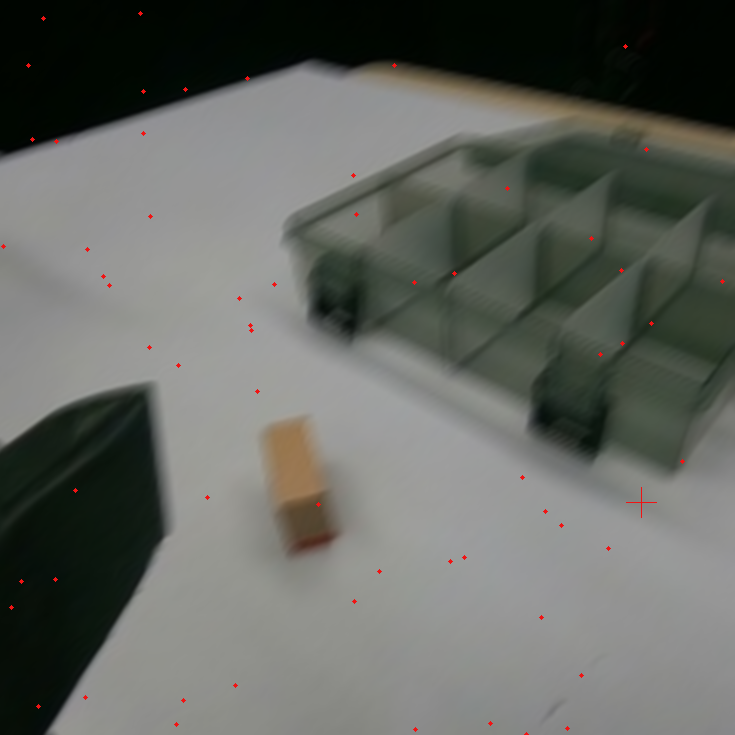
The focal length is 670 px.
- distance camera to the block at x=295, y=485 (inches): 7.9
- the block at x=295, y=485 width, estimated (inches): 0.6
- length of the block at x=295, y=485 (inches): 1.6
